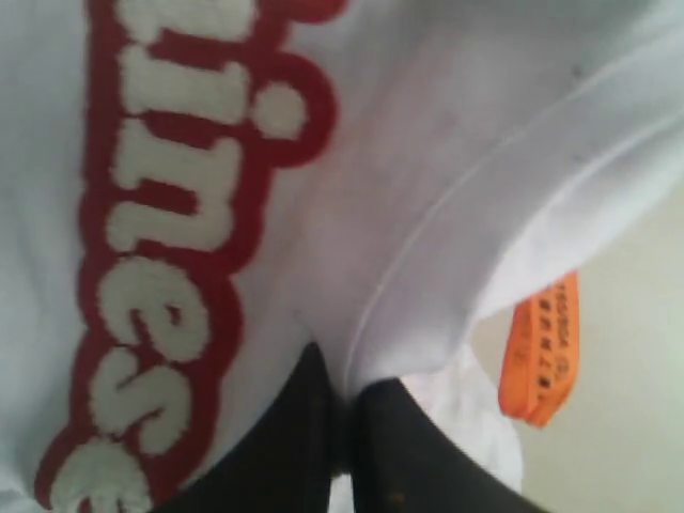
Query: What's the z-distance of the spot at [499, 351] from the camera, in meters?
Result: 0.22 m
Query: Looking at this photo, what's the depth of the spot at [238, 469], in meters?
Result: 0.07 m
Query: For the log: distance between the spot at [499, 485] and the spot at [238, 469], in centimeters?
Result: 3 cm
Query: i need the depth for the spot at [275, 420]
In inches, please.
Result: 3 in
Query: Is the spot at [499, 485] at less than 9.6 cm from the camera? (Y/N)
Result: Y
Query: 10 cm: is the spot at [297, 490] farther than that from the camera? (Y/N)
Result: N
